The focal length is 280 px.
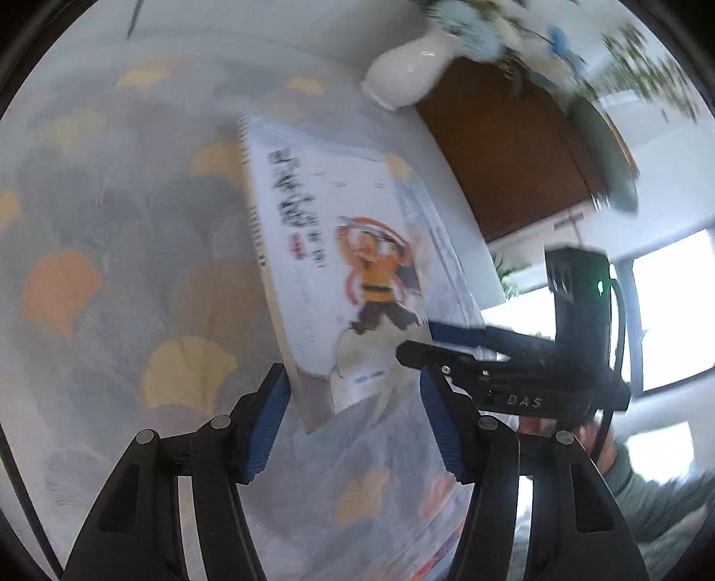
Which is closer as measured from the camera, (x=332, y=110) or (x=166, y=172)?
(x=166, y=172)

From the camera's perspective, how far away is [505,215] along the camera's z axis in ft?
1.230

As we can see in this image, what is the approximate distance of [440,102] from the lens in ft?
1.261

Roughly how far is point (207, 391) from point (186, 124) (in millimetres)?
181

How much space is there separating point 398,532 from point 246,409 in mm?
189

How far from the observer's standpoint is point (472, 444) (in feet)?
0.220

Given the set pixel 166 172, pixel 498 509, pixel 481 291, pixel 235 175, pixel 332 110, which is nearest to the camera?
pixel 498 509

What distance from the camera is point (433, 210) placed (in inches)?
12.08

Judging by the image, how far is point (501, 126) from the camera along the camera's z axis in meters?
0.329

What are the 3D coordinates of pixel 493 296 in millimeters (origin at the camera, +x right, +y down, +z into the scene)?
(197, -4, 360)

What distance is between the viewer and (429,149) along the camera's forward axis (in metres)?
0.373

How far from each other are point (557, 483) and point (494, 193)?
43.2cm

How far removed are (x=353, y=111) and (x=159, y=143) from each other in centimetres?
22.9

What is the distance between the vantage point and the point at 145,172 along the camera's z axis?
118mm

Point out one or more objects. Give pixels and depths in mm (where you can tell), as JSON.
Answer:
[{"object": "bench", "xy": [112, 277]}, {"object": "white vase", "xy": [407, 76], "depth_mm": 279}]

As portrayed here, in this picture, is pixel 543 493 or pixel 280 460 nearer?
pixel 543 493

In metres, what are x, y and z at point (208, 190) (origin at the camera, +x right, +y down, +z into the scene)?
(-0.094, -0.069, 0.147)

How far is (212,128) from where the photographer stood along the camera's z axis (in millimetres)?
155
